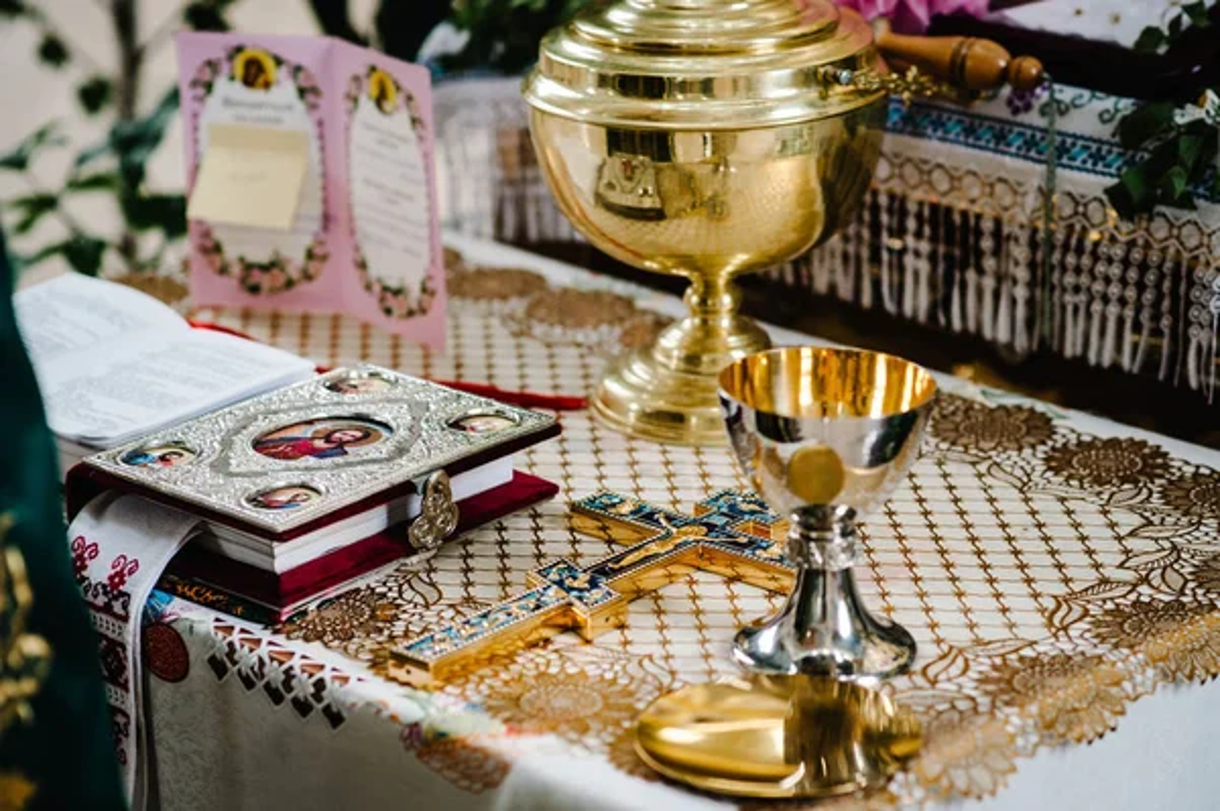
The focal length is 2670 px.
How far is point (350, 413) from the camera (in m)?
1.298
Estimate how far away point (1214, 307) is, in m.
1.363
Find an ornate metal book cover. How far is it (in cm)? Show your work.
Position in the image: (322, 448)
Edge pixels: (90, 464), (554, 419)
Span in pixels = √((554 − 90)² + (464 − 419)²) = 466 px
Real span ≈ 22.0 cm
Depth = focal length × real span / span in pixels = 2670 × 22.0 / 466 = 126.1 cm
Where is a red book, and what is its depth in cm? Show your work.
Position in the image: (322, 484)
Edge pixels: (70, 513), (558, 431)
Span in pixels = √((558 − 70)² + (513 − 431)²) = 495 px
Real span ≈ 22.9 cm
Depth = focal length × real span / span in pixels = 2670 × 22.9 / 495 = 123.5 cm
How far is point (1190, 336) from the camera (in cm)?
138.4
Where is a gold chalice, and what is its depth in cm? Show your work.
Position in the image: (822, 488)
Edge pixels: (822, 350), (826, 675)
Span in pixels = √((826 − 822)² + (675 − 350)²) = 325 px
Real span ≈ 13.8 cm
Depth = focal length × real span / span in pixels = 2670 × 13.8 / 325 = 113.4 cm
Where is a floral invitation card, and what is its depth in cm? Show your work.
Position in the image: (328, 167)
Edge pixels: (226, 37), (425, 342)
Span in pixels = √((425 − 226)² + (342 − 37)²) = 364 px
Real span ≈ 21.2 cm
Depth = focal length × real span / span in pixels = 2670 × 21.2 / 364 = 155.5 cm
